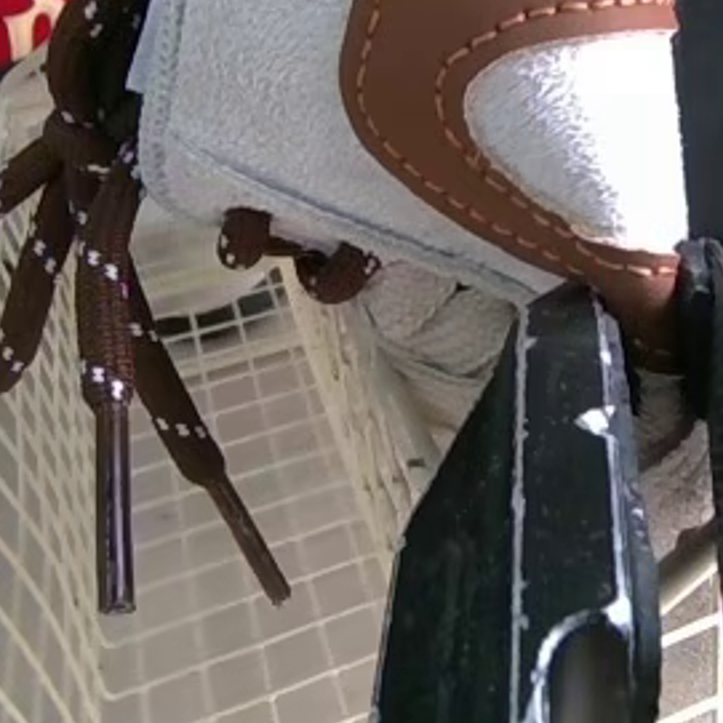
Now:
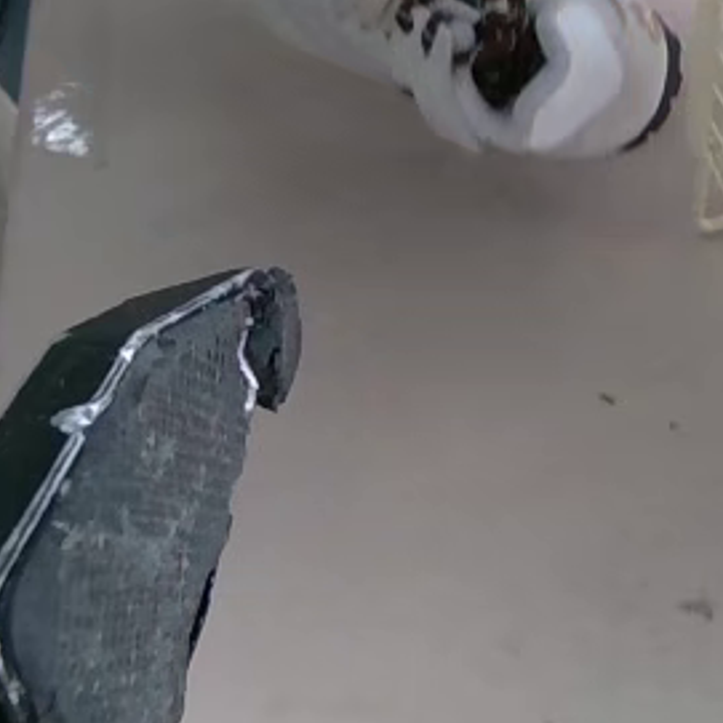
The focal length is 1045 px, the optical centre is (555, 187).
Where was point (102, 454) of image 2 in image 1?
on the gripper
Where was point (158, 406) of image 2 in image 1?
on the gripper
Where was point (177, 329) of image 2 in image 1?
on the gripper
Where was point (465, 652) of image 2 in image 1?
out of view
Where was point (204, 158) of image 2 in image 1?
out of view
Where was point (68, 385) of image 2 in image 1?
on the gripper
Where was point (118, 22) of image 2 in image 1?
out of view
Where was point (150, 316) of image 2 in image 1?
on the gripper
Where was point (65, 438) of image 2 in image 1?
on the gripper
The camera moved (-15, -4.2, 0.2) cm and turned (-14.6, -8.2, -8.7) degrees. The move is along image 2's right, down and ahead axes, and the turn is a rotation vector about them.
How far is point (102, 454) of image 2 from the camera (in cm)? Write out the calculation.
Same point in image 1: it moves with the camera, so can't triangulate
Estimated depth ≈ 7.0 cm
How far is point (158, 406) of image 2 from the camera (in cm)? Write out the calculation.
Same point in image 1: it moves with the camera, so can't triangulate
Estimated depth ≈ 7.8 cm
